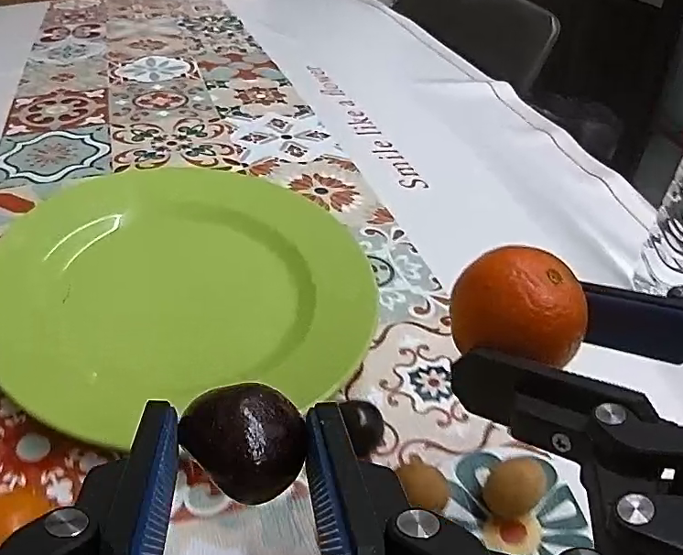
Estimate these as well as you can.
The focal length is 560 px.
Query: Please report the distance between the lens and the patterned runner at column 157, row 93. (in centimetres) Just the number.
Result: 52.0
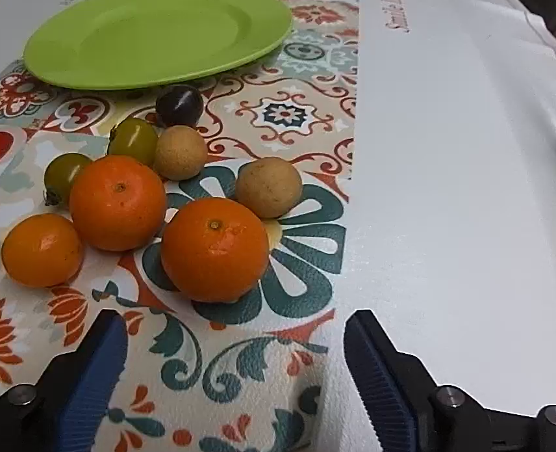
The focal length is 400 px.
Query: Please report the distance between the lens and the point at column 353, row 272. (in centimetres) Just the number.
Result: 17.1
